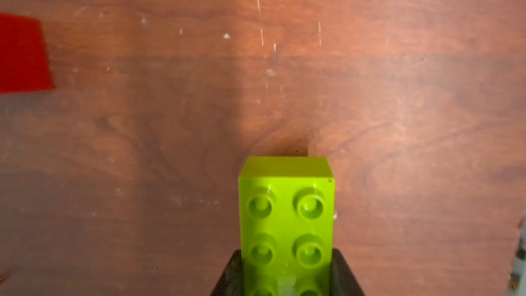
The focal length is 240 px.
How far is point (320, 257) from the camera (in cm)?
7.2
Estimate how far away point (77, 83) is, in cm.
12.0
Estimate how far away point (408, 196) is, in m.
0.116
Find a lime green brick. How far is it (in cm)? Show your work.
Position in the image: (285, 186)
Opposite edges: (241, 242), (331, 242)
Size in the image = 331 - 241 = 90 px
Real size ≈ 2.8 cm
Distance = focal length · real size / size in the image = 240 · 2.8 / 90 = 7.5 cm
